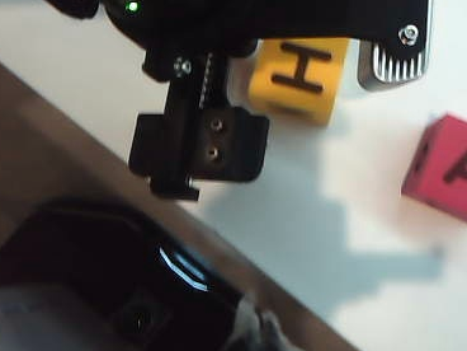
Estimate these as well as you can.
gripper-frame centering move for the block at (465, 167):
Right by 9.1 cm and down by 11.9 cm
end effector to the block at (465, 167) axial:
20.2 cm
